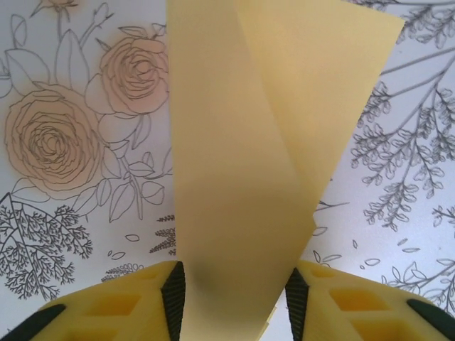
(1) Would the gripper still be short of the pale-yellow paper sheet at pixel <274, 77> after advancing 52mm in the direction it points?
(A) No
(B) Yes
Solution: A
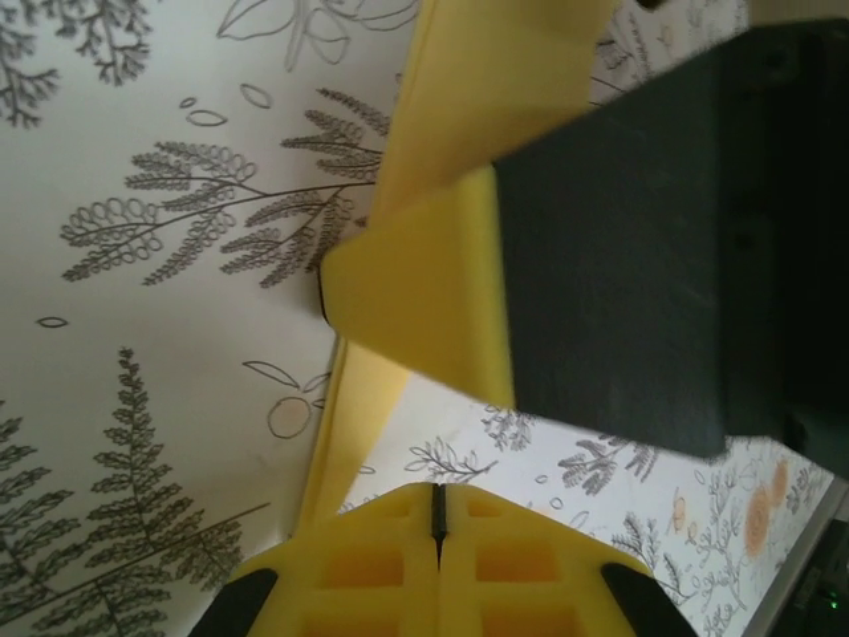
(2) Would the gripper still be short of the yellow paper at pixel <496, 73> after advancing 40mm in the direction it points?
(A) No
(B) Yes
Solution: B
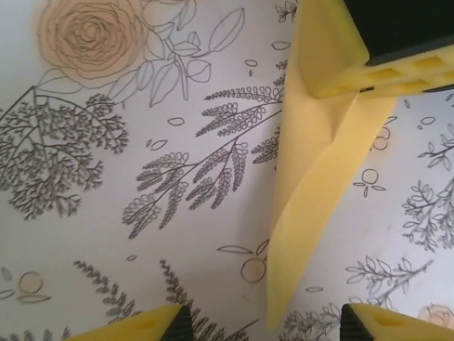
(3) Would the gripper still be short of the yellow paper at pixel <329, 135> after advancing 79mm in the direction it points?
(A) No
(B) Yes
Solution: A
